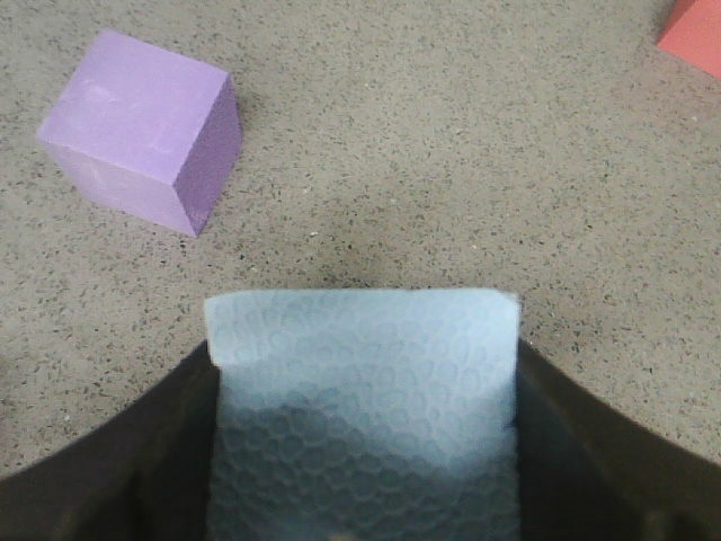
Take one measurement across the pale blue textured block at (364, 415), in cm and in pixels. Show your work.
Physical span ~ 5.3 cm
Endpoints: (217, 415), (514, 415)
Apparent span = 514 - 217 = 297 px
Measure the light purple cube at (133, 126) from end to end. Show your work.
Physical span ~ 8.3 cm
Endpoints: (58, 99), (233, 162)
Apparent span = sqrt((233 - 58)**2 + (162 - 99)**2) = 186 px
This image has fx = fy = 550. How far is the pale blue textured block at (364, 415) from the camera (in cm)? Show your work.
Depth = focal length * physical span / apparent span = 550 * 5.3 / 297 = 9.8 cm
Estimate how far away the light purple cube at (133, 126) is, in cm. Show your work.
Depth = focal length * physical span / apparent span = 550 * 8.3 / 186 = 24.5 cm
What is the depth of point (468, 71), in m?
0.335
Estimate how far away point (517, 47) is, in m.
0.346
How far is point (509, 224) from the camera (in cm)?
30.2
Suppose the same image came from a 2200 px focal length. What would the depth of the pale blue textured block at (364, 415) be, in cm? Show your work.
Depth = focal length * physical span / apparent span = 2200 * 5.3 / 297 = 39.3 cm
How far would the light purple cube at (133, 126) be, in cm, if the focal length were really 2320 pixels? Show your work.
Depth = focal length * physical span / apparent span = 2320 * 8.3 / 186 = 103.5 cm
